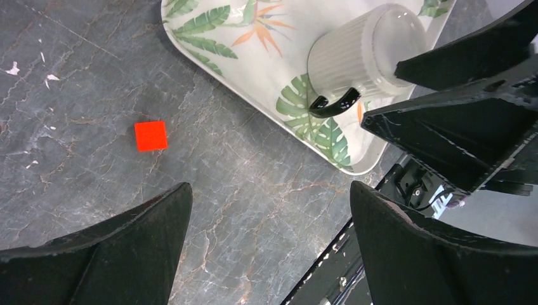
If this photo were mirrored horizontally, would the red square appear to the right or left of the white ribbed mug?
right

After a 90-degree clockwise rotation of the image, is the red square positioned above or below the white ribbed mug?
above

